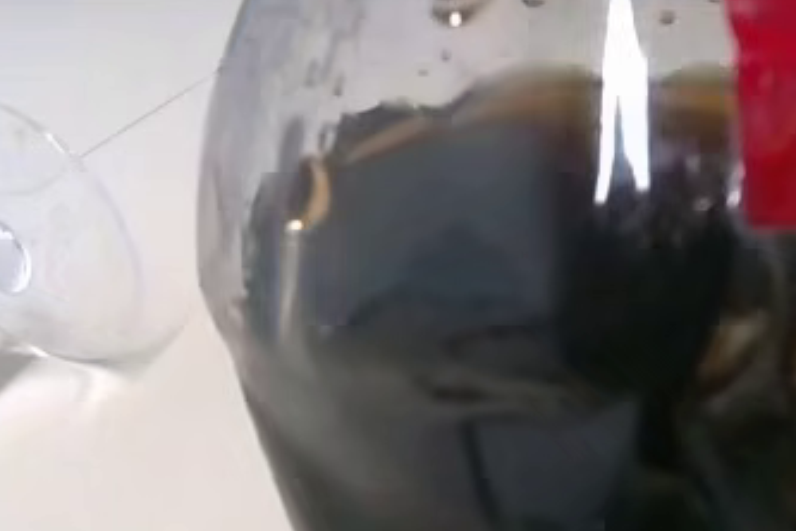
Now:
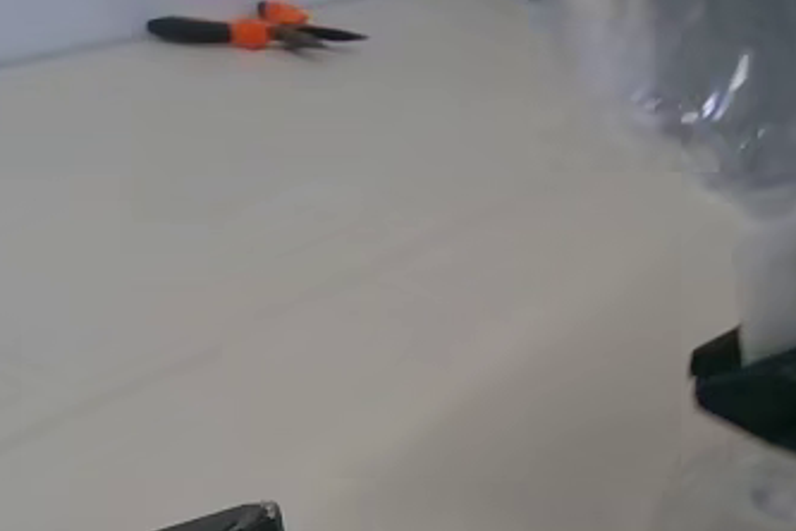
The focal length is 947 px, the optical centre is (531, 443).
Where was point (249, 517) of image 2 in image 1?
on the gripper
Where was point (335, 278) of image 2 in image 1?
out of view
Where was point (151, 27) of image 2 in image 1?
out of view
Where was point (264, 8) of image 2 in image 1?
out of view
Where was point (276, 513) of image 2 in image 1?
on the gripper
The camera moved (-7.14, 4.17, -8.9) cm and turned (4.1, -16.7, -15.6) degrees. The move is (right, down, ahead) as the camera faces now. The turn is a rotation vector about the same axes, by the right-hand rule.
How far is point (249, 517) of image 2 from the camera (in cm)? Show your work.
Match in image 1: it moves with the camera, so can't triangulate
Depth by eye ≈ 9.5 cm
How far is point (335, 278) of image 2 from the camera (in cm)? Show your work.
Match in image 1: out of view, so can't triangulate
Depth by eye ≈ 37.9 cm
